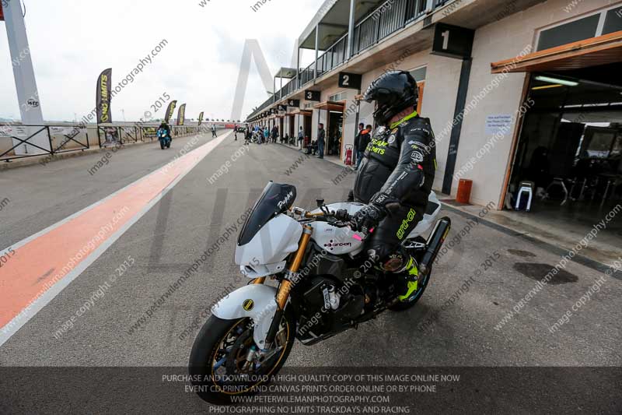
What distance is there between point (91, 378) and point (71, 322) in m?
0.88

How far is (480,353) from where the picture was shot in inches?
95.3

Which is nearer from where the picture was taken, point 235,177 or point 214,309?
point 214,309

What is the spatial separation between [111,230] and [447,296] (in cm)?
496

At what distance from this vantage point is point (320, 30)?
70.7 ft

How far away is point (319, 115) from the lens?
21844 millimetres

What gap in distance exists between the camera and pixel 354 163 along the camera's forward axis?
14.5 metres

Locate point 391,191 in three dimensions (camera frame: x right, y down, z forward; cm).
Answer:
(54, -11, 202)

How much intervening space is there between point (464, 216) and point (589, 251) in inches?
83.6

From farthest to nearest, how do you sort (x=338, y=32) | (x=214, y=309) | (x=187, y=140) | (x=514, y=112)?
(x=187, y=140) → (x=338, y=32) → (x=514, y=112) → (x=214, y=309)

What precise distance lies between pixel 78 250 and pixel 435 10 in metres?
8.87

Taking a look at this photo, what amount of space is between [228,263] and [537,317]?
343cm

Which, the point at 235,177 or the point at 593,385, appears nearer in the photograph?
the point at 593,385

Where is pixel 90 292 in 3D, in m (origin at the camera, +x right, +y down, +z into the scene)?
(-2.28, 0.88, 3.11)

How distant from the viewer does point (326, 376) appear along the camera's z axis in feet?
7.06

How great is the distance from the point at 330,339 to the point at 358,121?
13.7m

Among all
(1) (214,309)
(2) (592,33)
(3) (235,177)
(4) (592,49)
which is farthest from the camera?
(3) (235,177)

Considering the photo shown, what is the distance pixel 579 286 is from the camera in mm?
3588

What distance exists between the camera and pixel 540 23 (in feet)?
19.6

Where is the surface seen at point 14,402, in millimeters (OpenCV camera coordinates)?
(-1804, 1182, 1831)

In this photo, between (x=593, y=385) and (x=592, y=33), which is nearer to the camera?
(x=593, y=385)

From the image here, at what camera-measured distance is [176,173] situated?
10.5m

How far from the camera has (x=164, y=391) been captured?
6.42ft
